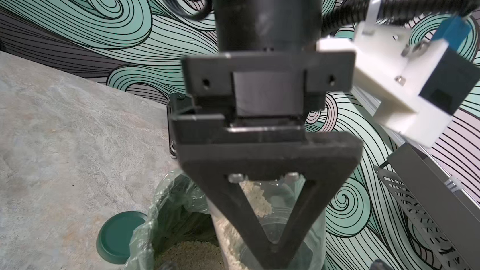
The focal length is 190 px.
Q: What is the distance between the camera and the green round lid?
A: About 12.8 inches
